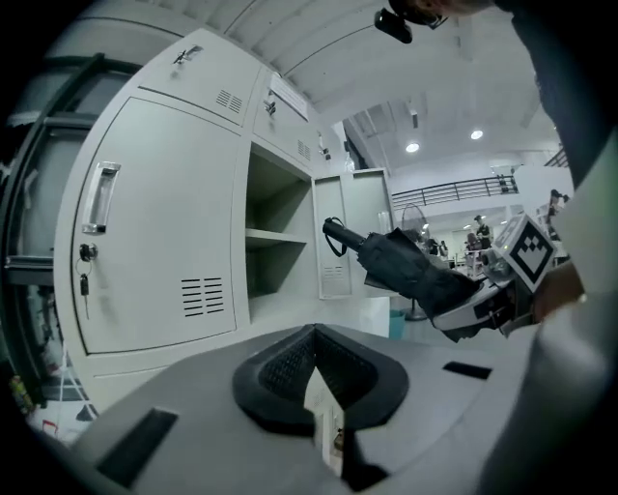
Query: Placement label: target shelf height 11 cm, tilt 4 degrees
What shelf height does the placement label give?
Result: The label gives a shelf height of 11 cm.
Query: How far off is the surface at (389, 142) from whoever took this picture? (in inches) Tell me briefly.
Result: About 171.9 inches.
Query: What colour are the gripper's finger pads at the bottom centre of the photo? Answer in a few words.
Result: Black
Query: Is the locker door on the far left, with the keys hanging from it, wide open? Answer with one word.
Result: No
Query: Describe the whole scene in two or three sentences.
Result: A wide-angle view shows a pale metal locker cabinet, with one compartment standing open to reveal a shelf. A gripper with dark finger pads fills the bottom of the view, and to the right a folded dark umbrella is held near another device bearing a black-and-white square marker. Behind them is a large indoor space with ceiling lights, a railed upper level and some people in the distance.
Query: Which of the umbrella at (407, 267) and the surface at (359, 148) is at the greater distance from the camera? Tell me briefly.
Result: The surface at (359, 148) is the more distant one.
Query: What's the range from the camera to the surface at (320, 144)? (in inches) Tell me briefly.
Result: Its depth is about 22.3 inches.
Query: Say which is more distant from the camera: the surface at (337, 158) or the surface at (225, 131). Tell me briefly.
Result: The surface at (337, 158) is further.
